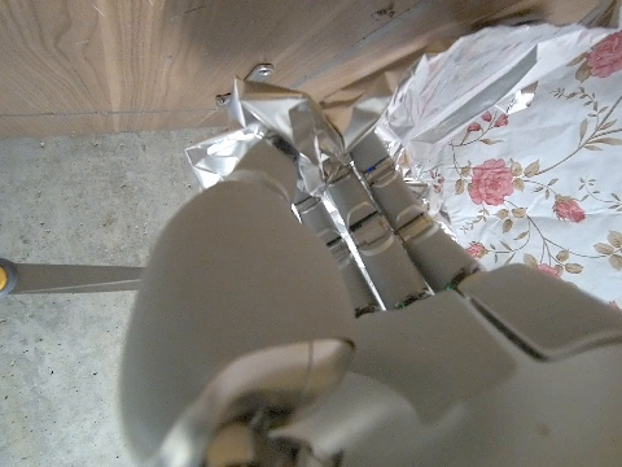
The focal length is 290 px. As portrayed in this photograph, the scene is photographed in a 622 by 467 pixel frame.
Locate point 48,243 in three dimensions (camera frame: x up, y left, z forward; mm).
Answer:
(-21, 583, 667)

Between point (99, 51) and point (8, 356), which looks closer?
point (99, 51)

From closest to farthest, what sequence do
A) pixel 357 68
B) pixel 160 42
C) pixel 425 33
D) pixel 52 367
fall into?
pixel 160 42 → pixel 425 33 → pixel 357 68 → pixel 52 367

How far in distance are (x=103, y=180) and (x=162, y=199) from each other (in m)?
0.13

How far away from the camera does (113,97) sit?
0.43 metres

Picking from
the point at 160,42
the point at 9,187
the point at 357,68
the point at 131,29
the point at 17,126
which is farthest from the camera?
the point at 9,187

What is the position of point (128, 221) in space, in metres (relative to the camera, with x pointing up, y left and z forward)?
(0.027, 0.451, 0.739)

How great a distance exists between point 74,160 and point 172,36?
0.57 m

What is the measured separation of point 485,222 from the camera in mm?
551

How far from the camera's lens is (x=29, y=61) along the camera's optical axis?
0.29 metres

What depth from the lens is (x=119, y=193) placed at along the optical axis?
0.72m

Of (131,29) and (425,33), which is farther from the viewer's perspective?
(425,33)

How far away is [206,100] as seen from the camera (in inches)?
20.43

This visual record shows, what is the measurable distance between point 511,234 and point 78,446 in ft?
3.62

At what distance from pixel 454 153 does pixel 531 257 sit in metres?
0.23

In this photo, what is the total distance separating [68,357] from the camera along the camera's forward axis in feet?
2.34

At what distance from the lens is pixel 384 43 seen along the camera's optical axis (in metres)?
0.36

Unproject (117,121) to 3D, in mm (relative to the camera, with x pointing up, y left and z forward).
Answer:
(198, 371, 576)

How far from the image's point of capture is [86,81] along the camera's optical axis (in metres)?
0.35

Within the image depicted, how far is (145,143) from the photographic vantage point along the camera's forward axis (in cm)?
73.7

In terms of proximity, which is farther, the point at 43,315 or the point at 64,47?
the point at 43,315

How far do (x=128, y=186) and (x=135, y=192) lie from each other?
0.02 metres

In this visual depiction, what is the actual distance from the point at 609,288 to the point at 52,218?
105.8 centimetres
